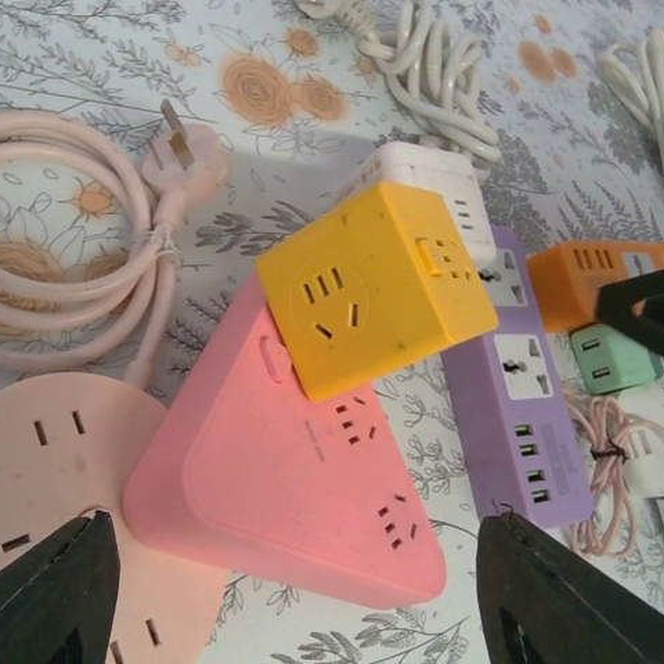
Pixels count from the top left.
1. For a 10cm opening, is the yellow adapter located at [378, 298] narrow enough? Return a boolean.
true
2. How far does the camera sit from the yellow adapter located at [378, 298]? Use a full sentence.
From where the picture was taken, the yellow adapter located at [378, 298] is about 19.7cm away.
